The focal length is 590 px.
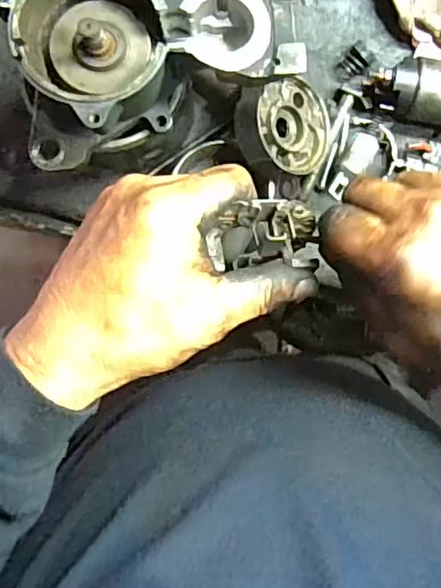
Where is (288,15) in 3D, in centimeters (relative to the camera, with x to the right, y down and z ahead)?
(3.9, -16.6, 33.1)

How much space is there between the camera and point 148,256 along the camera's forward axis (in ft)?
0.877

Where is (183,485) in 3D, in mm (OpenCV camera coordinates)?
(-14, 80, 282)

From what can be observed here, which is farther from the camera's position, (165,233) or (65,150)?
(65,150)

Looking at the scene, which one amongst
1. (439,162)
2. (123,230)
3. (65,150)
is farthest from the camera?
(439,162)

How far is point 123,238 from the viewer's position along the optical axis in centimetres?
26.7

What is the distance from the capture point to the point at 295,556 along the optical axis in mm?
254

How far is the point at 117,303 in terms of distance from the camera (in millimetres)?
270

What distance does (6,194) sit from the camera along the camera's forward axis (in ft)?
1.711

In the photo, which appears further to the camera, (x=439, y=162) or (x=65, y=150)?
(x=439, y=162)

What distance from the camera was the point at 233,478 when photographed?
0.277 metres

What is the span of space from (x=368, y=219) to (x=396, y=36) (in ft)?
0.982

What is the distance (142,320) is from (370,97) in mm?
319

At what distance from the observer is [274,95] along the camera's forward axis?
0.446m

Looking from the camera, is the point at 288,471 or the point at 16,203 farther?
the point at 16,203

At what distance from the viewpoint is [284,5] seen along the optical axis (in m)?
0.330

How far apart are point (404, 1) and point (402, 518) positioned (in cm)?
39.3

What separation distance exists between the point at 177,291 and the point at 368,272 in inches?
3.35

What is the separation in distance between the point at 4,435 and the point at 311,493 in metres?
0.128

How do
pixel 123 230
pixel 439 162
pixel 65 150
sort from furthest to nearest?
pixel 439 162
pixel 65 150
pixel 123 230

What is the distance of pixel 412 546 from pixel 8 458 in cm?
16.8

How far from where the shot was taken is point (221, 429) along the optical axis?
0.993 ft

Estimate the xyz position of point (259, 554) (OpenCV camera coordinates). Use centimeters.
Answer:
(1.7, 10.0, 25.6)
